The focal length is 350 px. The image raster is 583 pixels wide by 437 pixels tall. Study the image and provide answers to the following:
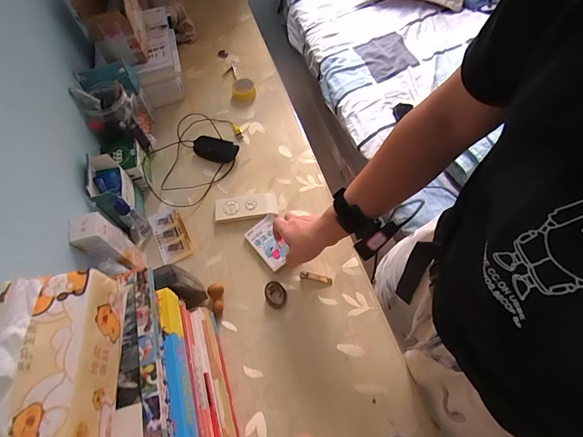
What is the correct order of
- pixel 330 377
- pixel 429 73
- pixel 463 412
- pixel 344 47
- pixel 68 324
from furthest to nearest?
pixel 344 47 → pixel 429 73 → pixel 330 377 → pixel 463 412 → pixel 68 324

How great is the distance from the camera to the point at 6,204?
105.9cm

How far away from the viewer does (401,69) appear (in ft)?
4.05

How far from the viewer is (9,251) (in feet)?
3.70

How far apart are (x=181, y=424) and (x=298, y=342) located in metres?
0.26

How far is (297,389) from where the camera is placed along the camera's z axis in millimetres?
566

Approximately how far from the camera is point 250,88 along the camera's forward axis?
92.2 cm

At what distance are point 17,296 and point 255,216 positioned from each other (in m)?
0.45

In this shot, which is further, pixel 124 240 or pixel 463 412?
pixel 124 240

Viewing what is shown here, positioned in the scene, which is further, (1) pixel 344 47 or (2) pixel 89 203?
(1) pixel 344 47

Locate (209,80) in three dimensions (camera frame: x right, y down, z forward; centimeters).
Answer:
(-22.1, -37.0, 95.1)

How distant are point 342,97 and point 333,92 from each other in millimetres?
51

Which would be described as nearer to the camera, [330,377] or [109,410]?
[109,410]

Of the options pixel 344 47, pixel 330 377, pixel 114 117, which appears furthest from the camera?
pixel 344 47

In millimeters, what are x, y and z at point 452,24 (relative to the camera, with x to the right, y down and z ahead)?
(608, -735, 1337)

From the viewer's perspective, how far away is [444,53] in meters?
1.24

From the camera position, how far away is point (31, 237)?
115.7 cm

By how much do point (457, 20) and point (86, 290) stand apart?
1544 millimetres

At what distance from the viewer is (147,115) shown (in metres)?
0.84

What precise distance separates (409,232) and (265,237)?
1.489ft

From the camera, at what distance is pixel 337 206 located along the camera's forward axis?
20.08 inches

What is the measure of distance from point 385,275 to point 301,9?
4.210 feet

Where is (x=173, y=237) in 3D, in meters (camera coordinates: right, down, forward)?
(-0.240, 0.039, 0.724)
